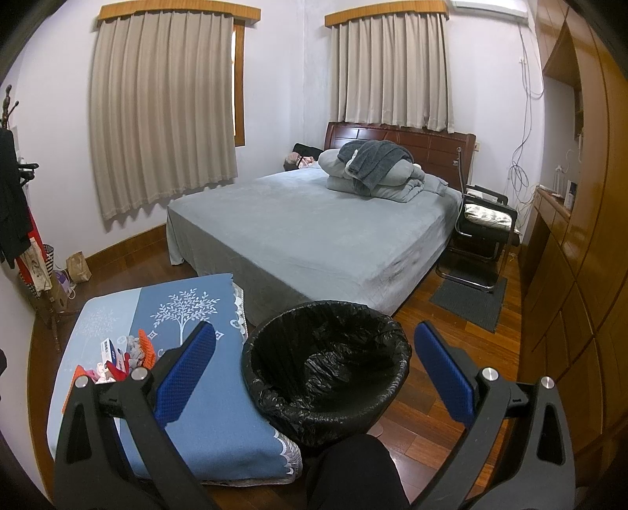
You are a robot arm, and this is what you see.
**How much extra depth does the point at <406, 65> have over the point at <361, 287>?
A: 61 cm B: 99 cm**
B: 99 cm

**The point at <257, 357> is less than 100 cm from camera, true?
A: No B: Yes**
B: Yes

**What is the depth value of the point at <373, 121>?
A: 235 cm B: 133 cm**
A: 235 cm

